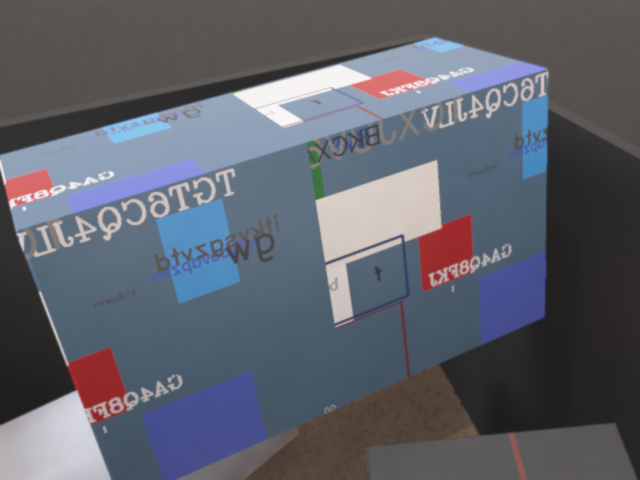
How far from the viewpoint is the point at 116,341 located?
0.665 ft

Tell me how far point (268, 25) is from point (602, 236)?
3786 millimetres

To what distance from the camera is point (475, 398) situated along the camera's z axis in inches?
17.04

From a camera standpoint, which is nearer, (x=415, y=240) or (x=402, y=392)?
(x=415, y=240)

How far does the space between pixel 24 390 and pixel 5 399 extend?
0.033ft

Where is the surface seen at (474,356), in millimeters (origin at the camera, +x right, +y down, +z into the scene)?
(89, 67, 420)

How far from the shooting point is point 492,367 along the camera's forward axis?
1.331 feet

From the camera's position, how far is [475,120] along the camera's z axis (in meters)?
0.23

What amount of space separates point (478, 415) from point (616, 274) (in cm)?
16.7

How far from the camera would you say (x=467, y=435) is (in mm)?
305

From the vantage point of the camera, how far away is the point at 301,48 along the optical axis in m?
3.59

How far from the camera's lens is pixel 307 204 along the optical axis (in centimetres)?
21.2

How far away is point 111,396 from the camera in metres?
0.21

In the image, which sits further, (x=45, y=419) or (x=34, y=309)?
(x=34, y=309)

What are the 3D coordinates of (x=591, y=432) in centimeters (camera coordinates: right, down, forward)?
(8.6, 6.1, 23.1)

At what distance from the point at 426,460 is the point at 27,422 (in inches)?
6.07

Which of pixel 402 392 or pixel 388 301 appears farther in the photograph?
pixel 402 392
